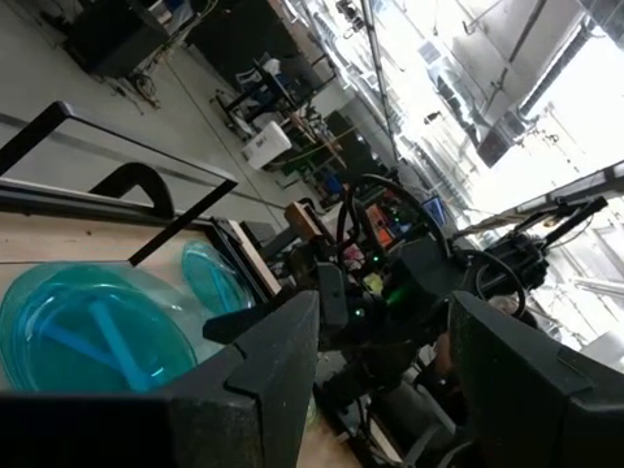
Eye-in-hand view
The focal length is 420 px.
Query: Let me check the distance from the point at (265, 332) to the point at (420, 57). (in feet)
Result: 16.8
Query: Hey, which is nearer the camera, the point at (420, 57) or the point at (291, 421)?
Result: point at (291, 421)
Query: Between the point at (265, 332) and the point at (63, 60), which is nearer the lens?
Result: point at (265, 332)
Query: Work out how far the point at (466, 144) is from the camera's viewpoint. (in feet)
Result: 15.2
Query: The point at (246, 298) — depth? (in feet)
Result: 2.3
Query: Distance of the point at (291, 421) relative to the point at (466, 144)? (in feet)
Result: 16.4
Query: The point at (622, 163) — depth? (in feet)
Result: 6.9
